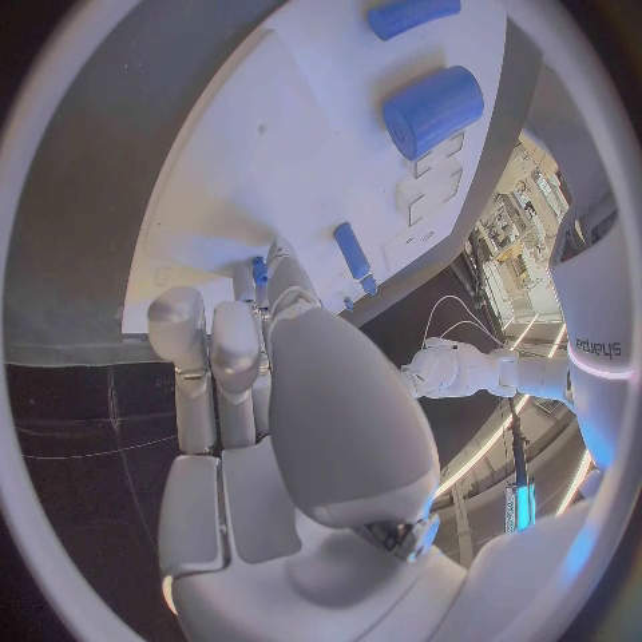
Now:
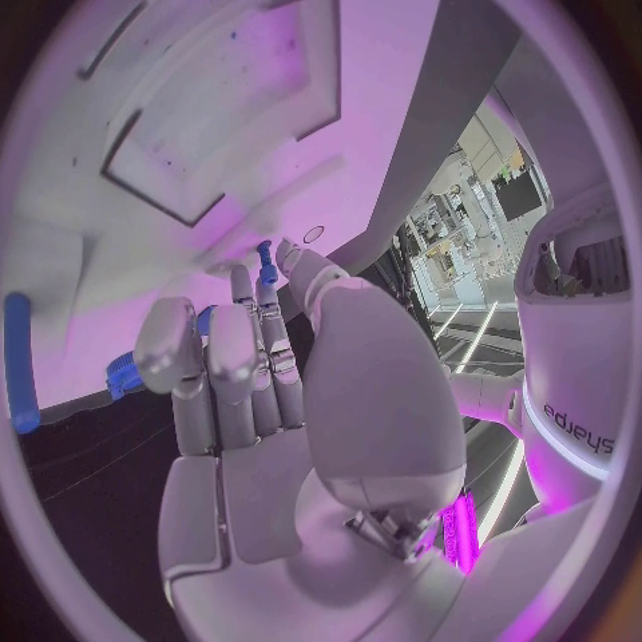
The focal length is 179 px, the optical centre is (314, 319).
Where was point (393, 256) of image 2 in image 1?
[467, 259]
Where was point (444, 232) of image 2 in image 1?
[515, 233]
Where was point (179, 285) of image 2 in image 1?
[369, 255]
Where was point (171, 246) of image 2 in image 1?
[382, 233]
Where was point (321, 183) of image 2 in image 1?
[436, 210]
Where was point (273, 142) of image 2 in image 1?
[437, 202]
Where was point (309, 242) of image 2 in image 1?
[423, 241]
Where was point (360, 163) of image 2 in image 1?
[452, 199]
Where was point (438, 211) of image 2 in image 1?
[507, 211]
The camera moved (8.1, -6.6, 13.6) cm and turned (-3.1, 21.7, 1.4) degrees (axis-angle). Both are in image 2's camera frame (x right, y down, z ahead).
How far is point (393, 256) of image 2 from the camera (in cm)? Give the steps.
In image 1: (467, 259)
Lens distortion: too large to triangulate
Depth by eye ≈ 69.7 cm
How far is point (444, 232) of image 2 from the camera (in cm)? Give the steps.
In image 1: (515, 233)
Lens distortion: too large to triangulate
Depth by eye ≈ 271.1 cm
